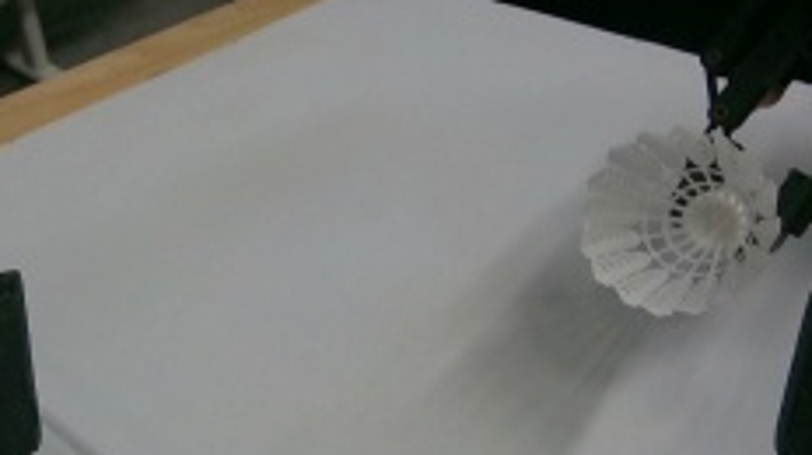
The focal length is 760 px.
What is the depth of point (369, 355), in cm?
34.2
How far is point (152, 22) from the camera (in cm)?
213.2
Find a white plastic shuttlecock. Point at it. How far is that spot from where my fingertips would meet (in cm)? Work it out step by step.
Where the fingertips would meet: pixel (404, 290), depth ≈ 11.2 cm
White plastic shuttlecock: pixel (684, 197), depth ≈ 28.5 cm
Ahead = object depth - fingertip depth = 28.5 - 11.2 = 17.3 cm
Right of the fingertips ≈ 12.1 cm
Down from the fingertips ≈ -3.2 cm
Straight-line distance = sqrt(ahead^2 + right^2 + down^2) = sqrt(17.3^2 + 12.1^2 + (-3.2)^2) = 21.4 cm
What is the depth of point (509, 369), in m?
0.337
